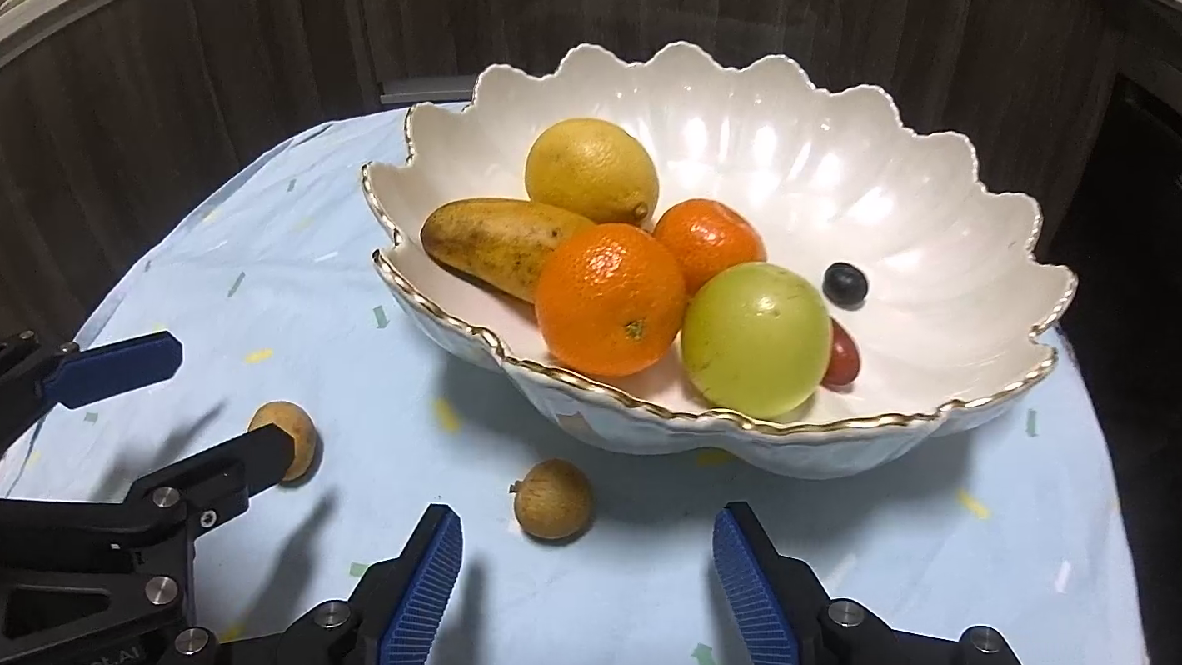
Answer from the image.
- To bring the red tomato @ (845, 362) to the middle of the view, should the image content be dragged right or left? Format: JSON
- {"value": "left"}
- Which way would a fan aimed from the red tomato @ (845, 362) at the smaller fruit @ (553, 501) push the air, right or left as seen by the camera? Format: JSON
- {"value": "left"}
